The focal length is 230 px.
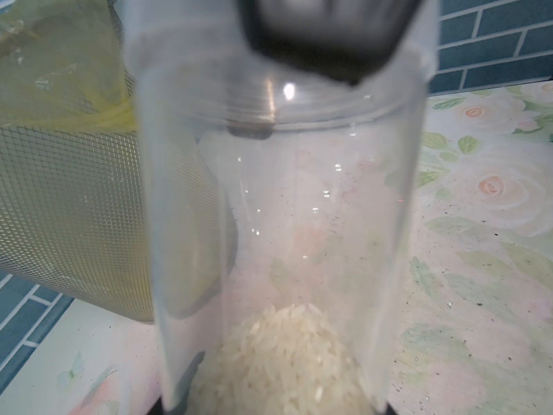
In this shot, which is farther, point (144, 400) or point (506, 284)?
point (144, 400)

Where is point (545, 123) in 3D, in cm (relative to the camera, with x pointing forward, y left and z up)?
(33.7, -36.6, 10.6)

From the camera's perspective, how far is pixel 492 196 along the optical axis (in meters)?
0.291

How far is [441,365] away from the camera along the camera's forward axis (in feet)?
0.661

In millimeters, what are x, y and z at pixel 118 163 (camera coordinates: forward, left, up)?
(185, 127, 33)

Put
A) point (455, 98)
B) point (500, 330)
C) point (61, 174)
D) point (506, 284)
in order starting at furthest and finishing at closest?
point (455, 98), point (506, 284), point (500, 330), point (61, 174)

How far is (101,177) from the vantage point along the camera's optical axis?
0.587ft

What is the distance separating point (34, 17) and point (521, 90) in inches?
22.84

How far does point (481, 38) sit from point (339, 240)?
1.408 ft

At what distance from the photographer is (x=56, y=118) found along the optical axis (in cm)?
14.6

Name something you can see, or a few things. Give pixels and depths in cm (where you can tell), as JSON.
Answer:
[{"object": "big bin", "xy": [53, 201], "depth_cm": 16.9}, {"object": "little moldy rice", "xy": [286, 352]}, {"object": "small clear jar", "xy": [286, 201]}, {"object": "flowery table", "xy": [520, 251], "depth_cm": 24.3}]

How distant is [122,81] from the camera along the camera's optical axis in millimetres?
172

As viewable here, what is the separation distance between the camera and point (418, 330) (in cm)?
22.3

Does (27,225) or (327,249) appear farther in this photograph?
(327,249)

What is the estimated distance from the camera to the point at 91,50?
5.90 inches

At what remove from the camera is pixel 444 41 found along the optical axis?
44.3cm

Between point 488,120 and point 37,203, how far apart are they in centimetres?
54.9

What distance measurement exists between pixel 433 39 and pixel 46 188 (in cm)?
57.4
